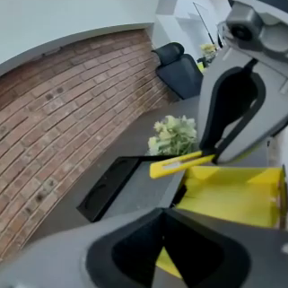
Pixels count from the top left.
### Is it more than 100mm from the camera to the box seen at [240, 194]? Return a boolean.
True

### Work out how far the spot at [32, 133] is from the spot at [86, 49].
About 634mm

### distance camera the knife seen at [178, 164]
About 121mm

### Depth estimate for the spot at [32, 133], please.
About 599mm

